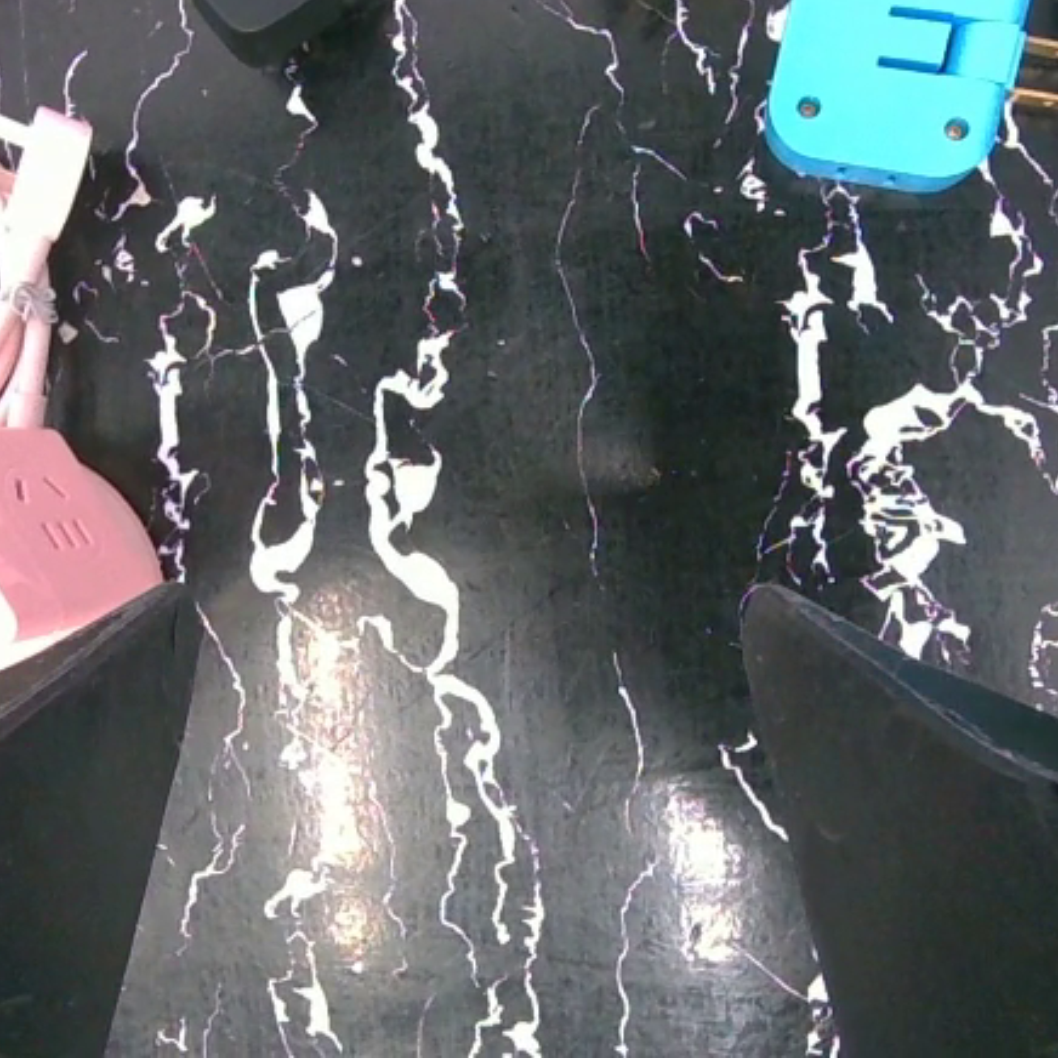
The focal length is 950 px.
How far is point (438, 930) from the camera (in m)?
0.284
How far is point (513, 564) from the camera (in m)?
0.275
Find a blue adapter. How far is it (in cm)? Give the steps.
Location: (903, 27)
Endpoints: (786, 25), (1021, 63)
Apparent span = sqrt((1021 - 786)^2 + (63 - 25)^2) = 238 px
Actual span ≈ 5.7 cm
Depth = focal length * actual span / apparent span = 950 * 5.7 / 238 = 22.8 cm
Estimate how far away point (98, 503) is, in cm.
26.8
